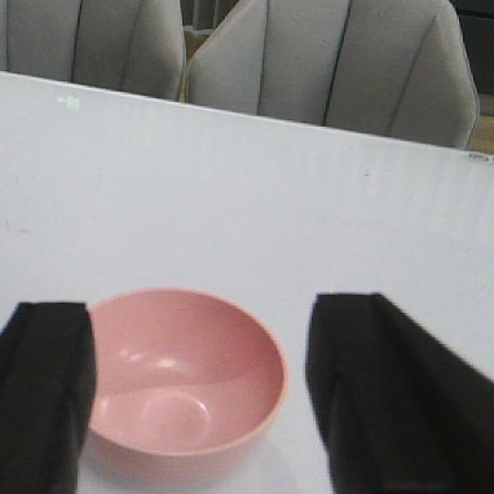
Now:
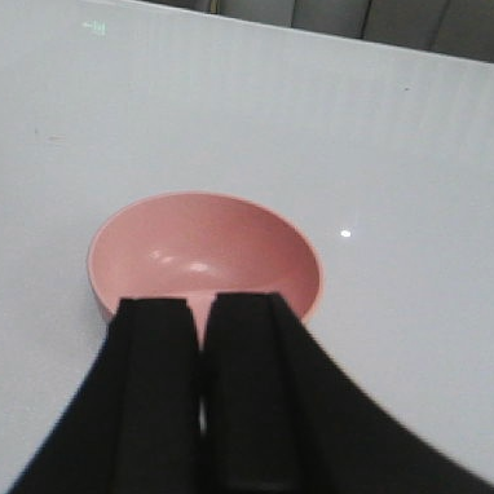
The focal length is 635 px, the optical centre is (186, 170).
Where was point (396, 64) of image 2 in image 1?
[356, 150]
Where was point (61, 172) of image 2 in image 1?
[32, 266]
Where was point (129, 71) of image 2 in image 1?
[101, 161]
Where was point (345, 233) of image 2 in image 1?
hidden
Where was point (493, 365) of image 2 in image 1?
hidden
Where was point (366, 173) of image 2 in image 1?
[331, 261]
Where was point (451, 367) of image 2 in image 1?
hidden
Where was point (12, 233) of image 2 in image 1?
out of view
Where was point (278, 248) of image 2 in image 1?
[245, 344]
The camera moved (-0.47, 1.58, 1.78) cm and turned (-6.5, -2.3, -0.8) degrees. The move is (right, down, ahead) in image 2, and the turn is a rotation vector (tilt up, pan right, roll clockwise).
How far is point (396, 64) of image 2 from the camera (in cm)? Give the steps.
Match in image 1: (356, 150)
Lens distortion: small
Corrected for the turn = (356, 150) rotated by (6.5, 2.3, 0.8) degrees = (386, 79)
Parallax in y = 79 - 64 = 15 px
Pixels from centre = 79 - 170 = -91 px
Depth = (focal length * move down - pixels from centre * move ahead) / parallax = (635 * 1.58 - (-91) * 1.78) / 15 = (1003.3 - (-161.98)) / 15 = 1165.28 / 15 = 77.7 cm
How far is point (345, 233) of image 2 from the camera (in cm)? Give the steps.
Match in image 1: hidden, so can't triangulate
Depth by eye ≈ 49.5 cm
